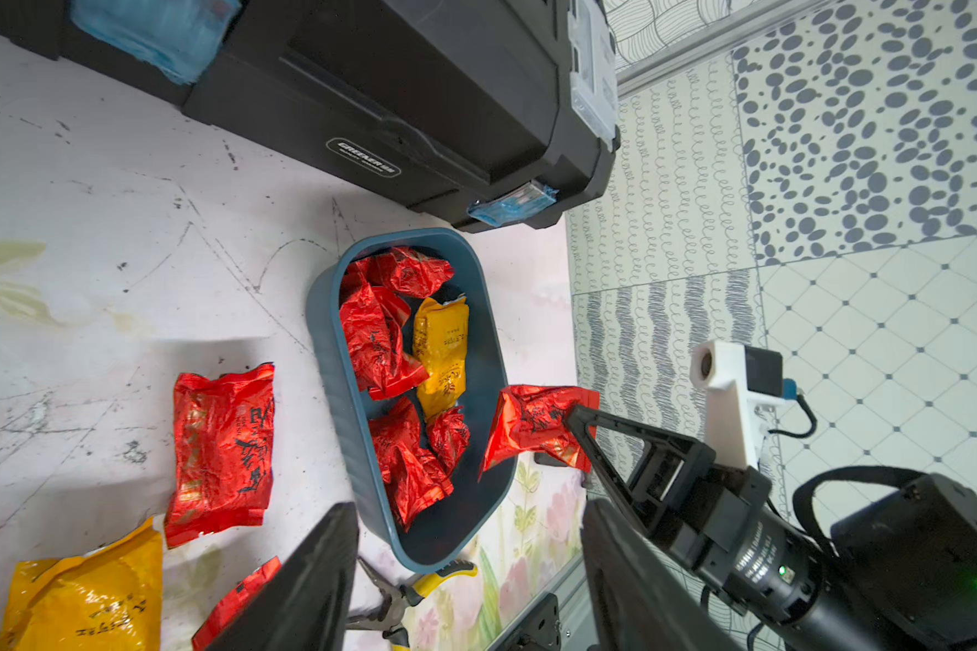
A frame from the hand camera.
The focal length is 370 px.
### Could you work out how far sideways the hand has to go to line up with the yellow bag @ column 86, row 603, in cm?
left 17.1 cm

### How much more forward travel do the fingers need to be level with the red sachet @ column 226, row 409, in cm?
11.5 cm

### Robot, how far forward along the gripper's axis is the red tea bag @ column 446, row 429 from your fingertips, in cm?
18.7 cm

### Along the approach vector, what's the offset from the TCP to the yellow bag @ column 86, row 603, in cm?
3.0 cm

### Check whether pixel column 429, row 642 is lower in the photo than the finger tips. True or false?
true

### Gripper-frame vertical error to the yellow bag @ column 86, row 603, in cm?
down 9.5 cm

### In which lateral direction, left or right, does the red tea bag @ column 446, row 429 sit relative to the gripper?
left

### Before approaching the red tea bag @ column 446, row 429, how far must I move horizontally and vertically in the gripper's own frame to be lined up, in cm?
left 2.1 cm; down 14.7 cm

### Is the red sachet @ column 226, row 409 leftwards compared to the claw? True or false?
true

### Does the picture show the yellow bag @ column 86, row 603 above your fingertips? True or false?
false

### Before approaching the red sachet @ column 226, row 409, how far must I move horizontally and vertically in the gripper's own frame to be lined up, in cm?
left 14.9 cm; down 6.3 cm

